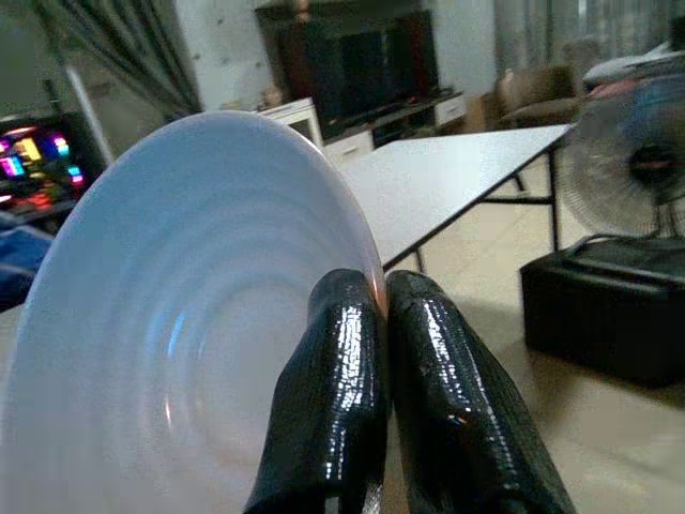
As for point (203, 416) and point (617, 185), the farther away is point (617, 185).
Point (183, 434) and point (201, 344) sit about 3.2 cm from each other.
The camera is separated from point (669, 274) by 95.6 cm.
